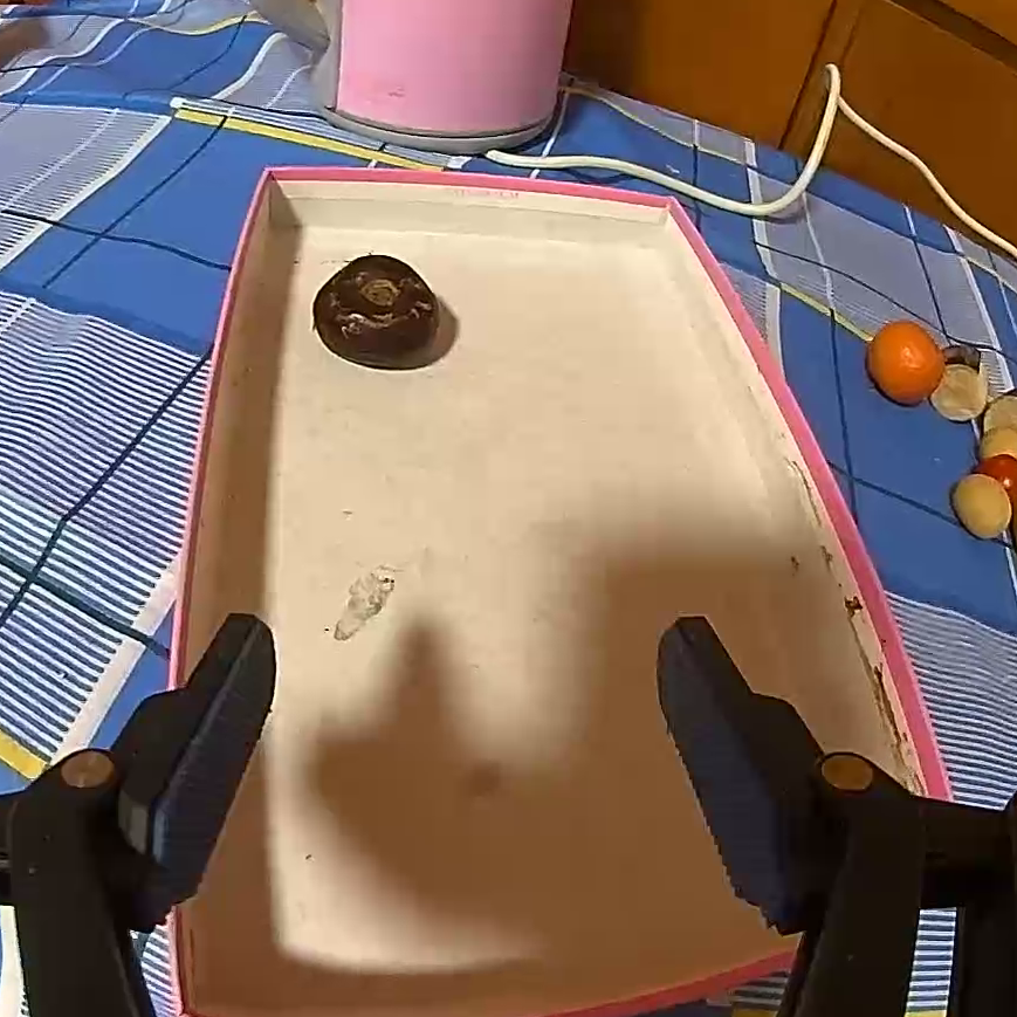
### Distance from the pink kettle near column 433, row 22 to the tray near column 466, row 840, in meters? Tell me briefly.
Estimated: 0.338 metres.

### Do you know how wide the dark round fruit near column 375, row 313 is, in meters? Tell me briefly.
I'd estimate 0.043 metres.

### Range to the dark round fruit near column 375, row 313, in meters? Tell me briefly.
I'd estimate 0.237 metres.

